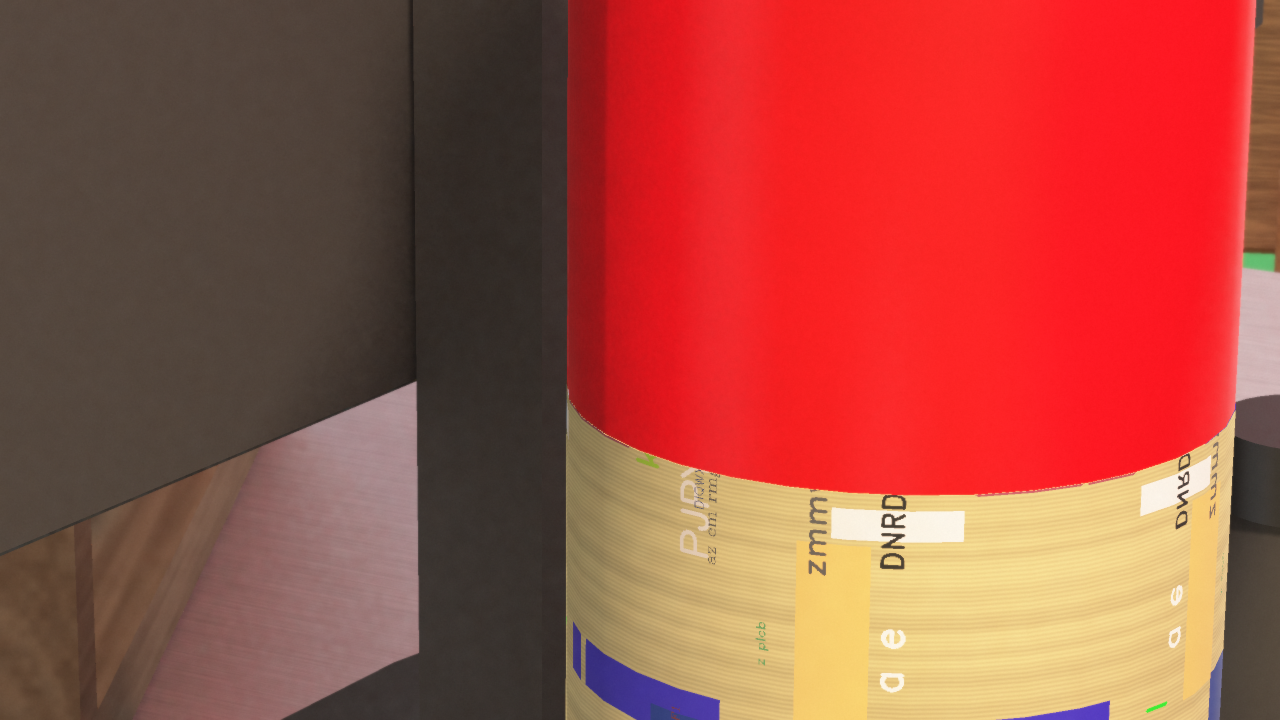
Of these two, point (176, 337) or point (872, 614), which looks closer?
point (872, 614)

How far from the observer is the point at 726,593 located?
1.713 ft

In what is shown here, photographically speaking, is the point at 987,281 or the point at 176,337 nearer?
the point at 987,281

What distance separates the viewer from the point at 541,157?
661 millimetres

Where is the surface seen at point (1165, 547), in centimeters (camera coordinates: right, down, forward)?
(6.6, 2.4, 52.8)

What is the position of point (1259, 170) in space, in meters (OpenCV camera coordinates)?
(0.377, -0.115, 2.546)

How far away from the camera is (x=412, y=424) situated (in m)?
1.035

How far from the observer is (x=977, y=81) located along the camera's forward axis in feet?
1.628

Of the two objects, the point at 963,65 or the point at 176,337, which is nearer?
the point at 963,65

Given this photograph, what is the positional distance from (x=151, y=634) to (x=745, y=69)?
39.6 centimetres

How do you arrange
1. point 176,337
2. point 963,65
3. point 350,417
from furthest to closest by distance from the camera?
1. point 350,417
2. point 176,337
3. point 963,65

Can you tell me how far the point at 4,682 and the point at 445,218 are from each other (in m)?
0.167

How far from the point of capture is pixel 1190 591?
0.535 metres

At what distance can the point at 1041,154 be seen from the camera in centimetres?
50.1

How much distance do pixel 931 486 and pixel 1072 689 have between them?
34mm

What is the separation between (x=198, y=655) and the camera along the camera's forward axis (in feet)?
2.902

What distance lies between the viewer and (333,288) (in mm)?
665

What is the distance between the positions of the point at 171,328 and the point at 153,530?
0.929 feet

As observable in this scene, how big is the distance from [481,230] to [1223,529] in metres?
0.168

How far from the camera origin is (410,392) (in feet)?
3.477

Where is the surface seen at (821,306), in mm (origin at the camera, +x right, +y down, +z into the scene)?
(22, -6, 506)

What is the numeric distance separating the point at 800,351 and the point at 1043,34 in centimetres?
4.9

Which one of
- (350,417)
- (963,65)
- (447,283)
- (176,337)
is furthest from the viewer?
(350,417)
